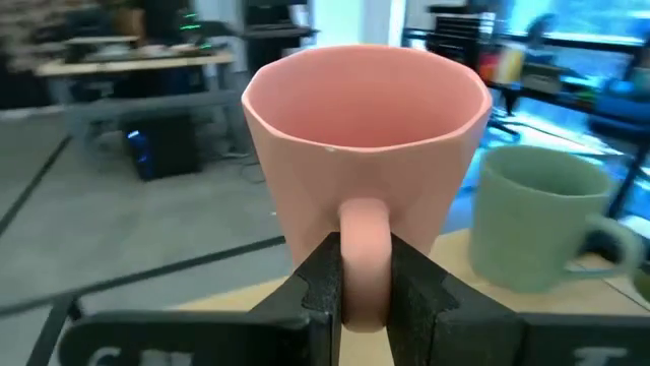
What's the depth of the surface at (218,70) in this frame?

about 2.74 meters

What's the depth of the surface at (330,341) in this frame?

about 0.06 meters

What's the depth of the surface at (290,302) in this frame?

about 0.06 meters

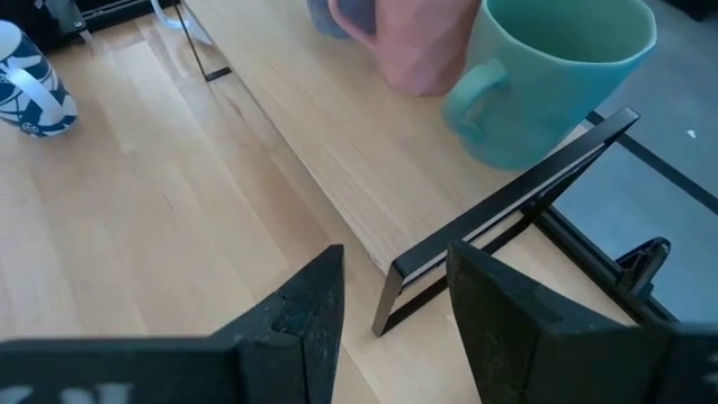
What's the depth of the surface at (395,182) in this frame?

about 0.25 meters

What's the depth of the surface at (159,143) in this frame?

about 0.44 meters

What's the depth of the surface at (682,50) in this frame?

about 1.85 meters

